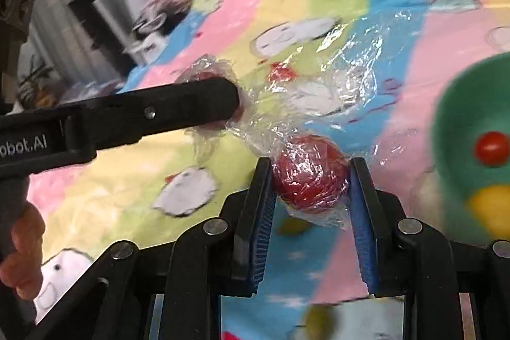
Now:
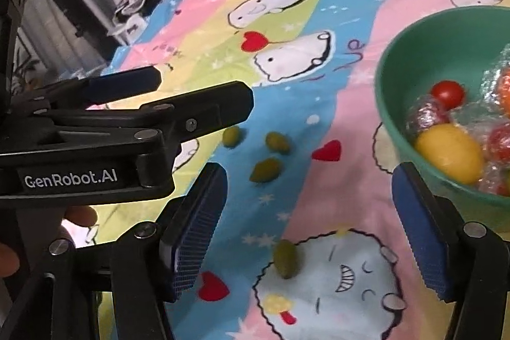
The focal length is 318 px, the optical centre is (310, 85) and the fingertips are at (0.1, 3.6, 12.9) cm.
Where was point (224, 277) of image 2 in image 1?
[246, 339]
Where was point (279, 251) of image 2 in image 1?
[309, 315]
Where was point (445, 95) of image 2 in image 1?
[494, 148]
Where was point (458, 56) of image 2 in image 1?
[507, 104]
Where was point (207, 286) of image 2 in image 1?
out of view
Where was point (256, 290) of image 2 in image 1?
out of view
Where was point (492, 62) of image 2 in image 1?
out of view
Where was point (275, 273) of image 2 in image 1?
[305, 339]
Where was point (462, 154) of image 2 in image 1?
out of view
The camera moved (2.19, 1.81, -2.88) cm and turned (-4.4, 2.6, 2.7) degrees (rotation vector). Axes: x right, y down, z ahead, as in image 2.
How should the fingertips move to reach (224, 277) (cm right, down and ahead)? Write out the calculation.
Match in image 1: (246, 339)
Lens distortion: too large to triangulate
Depth by eye ≈ 20.9 cm
Right of the camera ≈ -6.7 cm
Down from the camera ≈ 15.0 cm
From the fingertips = (right, down, depth) − fingertips = (-6.7, 15.0, 20.9) − (0.1, 3.6, 12.9) = (-6.8, 11.4, 8.0) cm
Would closing now pinch that exact spot? no
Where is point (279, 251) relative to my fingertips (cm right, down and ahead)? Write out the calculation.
Match in image 1: (309, 315)
Lens distortion: too large to triangulate
Depth by eye ≈ 21.2 cm
Right of the camera ≈ -2.3 cm
Down from the camera ≈ 12.3 cm
From the fingertips = (right, down, depth) − fingertips = (-2.3, 12.3, 21.2) − (0.1, 3.6, 12.9) = (-2.4, 8.7, 8.3) cm
Would closing now pinch that exact spot? no
